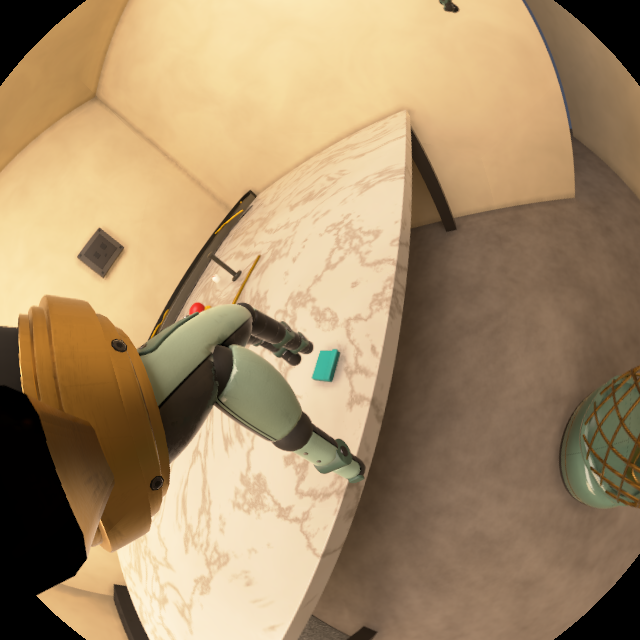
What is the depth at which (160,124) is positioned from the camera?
1032mm

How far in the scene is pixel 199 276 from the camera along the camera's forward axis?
119.5 centimetres

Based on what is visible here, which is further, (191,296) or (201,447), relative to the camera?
(191,296)

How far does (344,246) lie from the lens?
16.58 inches

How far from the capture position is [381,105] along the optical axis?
0.805m

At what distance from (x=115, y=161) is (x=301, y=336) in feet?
6.656

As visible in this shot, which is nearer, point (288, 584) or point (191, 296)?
point (288, 584)

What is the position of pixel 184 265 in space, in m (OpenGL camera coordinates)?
(-0.956, 0.385, -1.470)

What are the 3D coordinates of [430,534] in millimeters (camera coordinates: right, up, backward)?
(395, -766, -541)

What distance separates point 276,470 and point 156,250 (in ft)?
5.350

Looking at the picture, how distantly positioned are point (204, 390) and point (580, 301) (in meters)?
1.223

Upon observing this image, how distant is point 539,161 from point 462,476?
5.034 feet

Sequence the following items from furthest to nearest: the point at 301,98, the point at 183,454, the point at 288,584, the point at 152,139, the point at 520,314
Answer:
the point at 152,139 > the point at 301,98 > the point at 520,314 > the point at 183,454 > the point at 288,584

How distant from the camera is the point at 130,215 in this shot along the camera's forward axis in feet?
3.758

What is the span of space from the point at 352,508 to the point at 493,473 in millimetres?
731

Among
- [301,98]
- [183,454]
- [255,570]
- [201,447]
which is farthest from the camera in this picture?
[301,98]

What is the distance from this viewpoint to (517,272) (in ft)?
2.733

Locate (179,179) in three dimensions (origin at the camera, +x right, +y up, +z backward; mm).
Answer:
(-1092, 1092, -1406)

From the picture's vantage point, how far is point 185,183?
1448 mm

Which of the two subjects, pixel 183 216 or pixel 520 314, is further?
pixel 183 216

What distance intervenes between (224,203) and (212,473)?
1942 mm

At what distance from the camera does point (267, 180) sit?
56.02 inches

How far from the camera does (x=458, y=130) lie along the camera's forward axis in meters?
0.774
